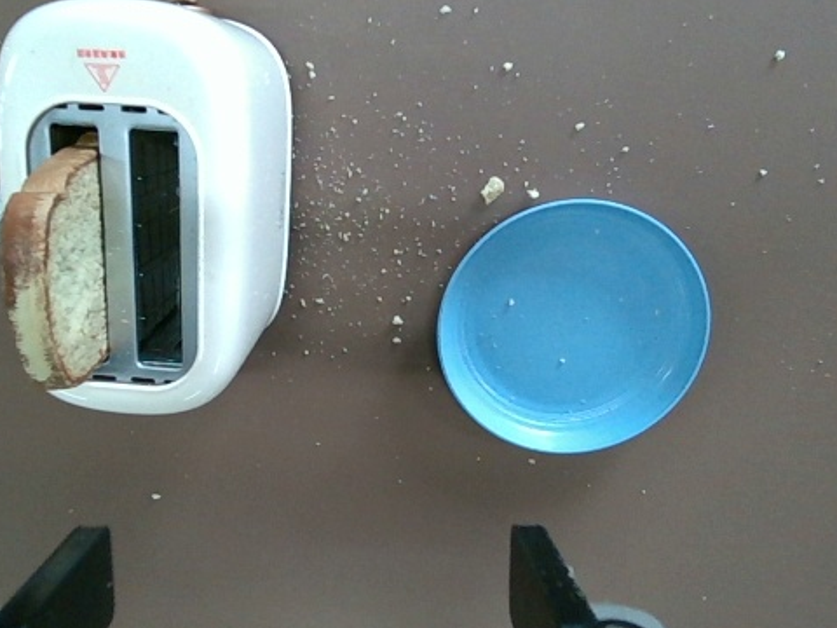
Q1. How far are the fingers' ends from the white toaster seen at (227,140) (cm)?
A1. 22.4 centimetres.

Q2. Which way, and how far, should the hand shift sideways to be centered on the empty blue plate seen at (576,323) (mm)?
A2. 176 millimetres to the right.

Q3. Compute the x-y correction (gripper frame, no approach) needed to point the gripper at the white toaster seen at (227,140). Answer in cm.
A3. 5.4 centimetres to the left / 11.9 centimetres up.

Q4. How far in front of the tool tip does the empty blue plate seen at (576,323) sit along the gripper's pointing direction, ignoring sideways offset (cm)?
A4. 34.9 centimetres.

